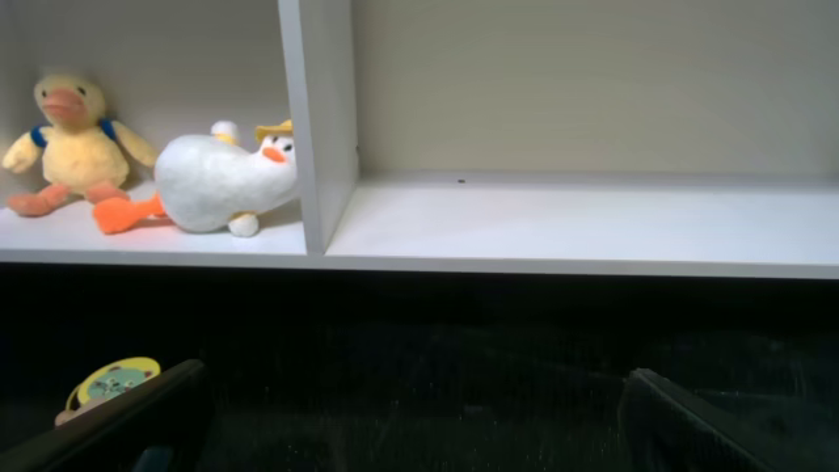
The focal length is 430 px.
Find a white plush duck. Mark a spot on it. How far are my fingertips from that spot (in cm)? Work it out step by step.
Where the fingertips would meet: at (418, 372), depth ≈ 9.9 cm
White plush duck: at (223, 184), depth ≈ 31.5 cm
Forward = object depth - fingertip depth = 31.5 - 9.9 = 21.6 cm
Right of the fingertips ≈ -14.3 cm
Down from the fingertips ≈ -7.2 cm
Straight-line distance = sqrt(forward^2 + right^2 + down^2) = sqrt(21.6^2 + (-14.3)^2 + (-7.2)^2) = 26.9 cm
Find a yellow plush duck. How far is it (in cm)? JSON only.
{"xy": [85, 165], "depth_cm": 38.1}
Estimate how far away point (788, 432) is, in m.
0.28
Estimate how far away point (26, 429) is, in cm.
29.1
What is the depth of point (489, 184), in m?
0.45
